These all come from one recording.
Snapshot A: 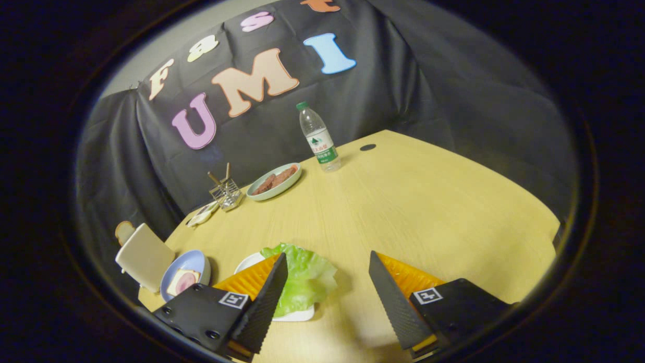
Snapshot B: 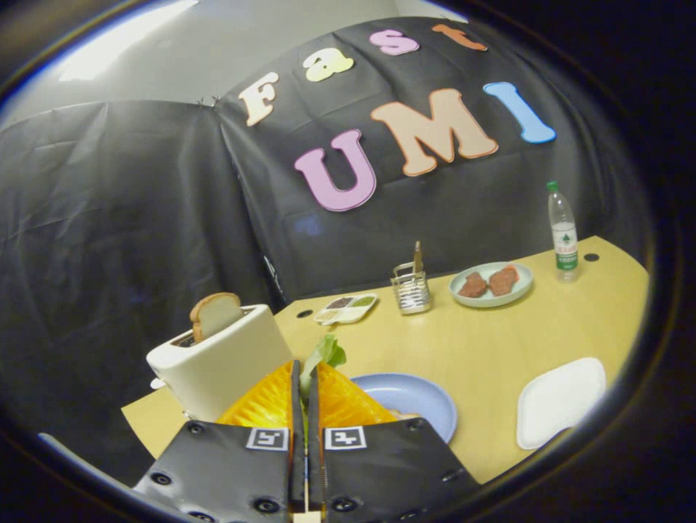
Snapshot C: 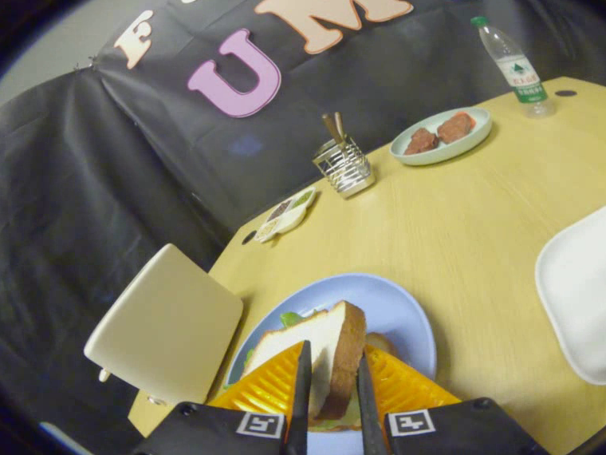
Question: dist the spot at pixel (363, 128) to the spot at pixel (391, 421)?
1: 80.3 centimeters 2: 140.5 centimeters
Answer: 1

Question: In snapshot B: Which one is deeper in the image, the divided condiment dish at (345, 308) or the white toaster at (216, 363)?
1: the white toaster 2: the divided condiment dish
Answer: 2

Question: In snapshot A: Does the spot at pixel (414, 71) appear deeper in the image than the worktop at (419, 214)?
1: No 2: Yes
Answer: 2

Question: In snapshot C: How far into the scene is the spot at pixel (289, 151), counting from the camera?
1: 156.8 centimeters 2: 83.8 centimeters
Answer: 2

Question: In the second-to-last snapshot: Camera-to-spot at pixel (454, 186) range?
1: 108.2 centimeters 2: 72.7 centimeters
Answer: 2

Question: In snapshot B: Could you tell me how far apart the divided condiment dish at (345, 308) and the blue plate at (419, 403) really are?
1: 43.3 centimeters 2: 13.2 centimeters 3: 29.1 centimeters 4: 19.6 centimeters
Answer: 1

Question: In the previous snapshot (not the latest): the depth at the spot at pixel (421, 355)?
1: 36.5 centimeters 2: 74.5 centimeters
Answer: 1

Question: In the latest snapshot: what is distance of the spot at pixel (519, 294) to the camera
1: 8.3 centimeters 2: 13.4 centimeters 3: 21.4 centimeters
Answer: 2

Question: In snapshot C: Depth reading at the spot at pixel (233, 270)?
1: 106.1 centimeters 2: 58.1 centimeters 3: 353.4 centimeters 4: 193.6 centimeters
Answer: 2

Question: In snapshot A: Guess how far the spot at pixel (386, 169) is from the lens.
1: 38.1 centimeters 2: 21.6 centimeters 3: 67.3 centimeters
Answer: 1

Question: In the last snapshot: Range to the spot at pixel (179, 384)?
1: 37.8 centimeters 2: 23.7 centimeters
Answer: 2

